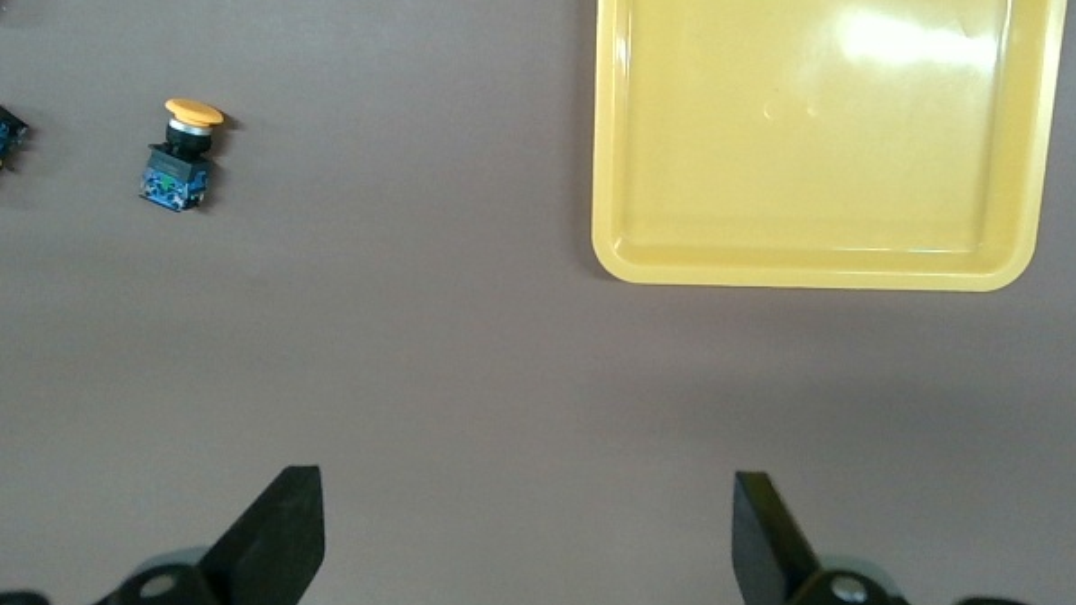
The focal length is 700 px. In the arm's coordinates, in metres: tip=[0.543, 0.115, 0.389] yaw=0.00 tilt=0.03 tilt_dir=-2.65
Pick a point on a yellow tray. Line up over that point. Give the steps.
Yellow tray: at (822, 103)
Going straight down, the gripper lands at: (575, 242)
Gap right in the picture: about 0.190 m
Gap up in the picture: about 0.106 m
Picture right, in the arm's axes = (cos(yaw), sin(yaw)) = (cos(0.00), sin(0.00)) = (1.000, 0.000)
Picture up, in the arm's axes = (-sin(yaw), cos(yaw)) = (0.000, 1.000)
Move = gap right * picture right + gap up * picture up = 0.190 * (1.000, 0.000) + 0.106 * (0.000, 1.000) = (0.190, 0.106) m
Target = tip + move = (0.543, 0.115) + (0.190, 0.106) = (0.733, 0.221) m
Distance to move = sqrt(0.190^2 + 0.106^2) = 0.218 m
Lined up before the move (within 0.02 m)? 0.218 >= 0.02, so no
